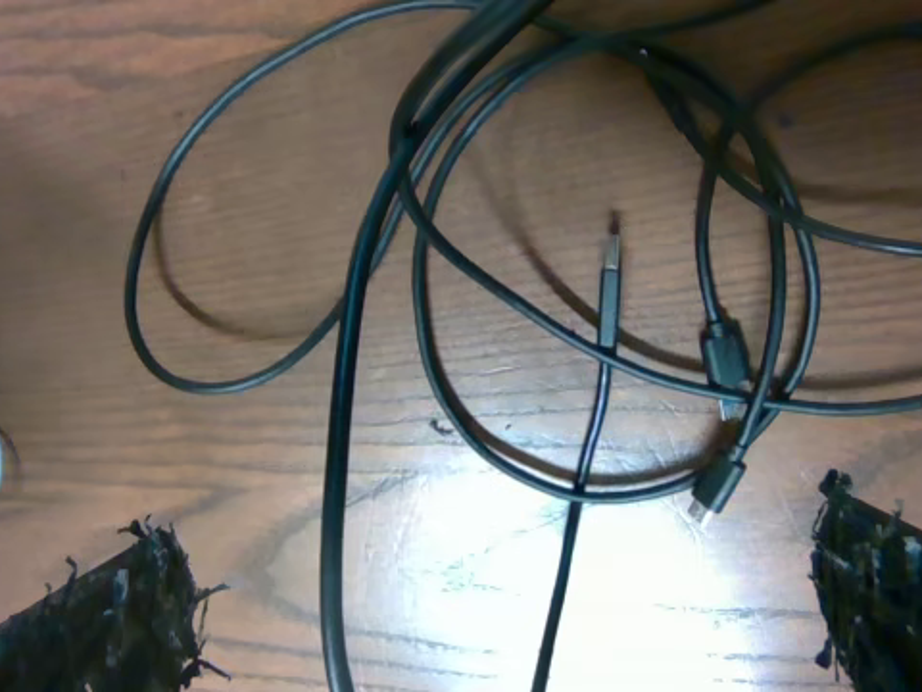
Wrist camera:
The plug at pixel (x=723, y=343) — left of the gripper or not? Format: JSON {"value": false}
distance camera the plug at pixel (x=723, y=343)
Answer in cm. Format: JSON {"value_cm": 22.0}
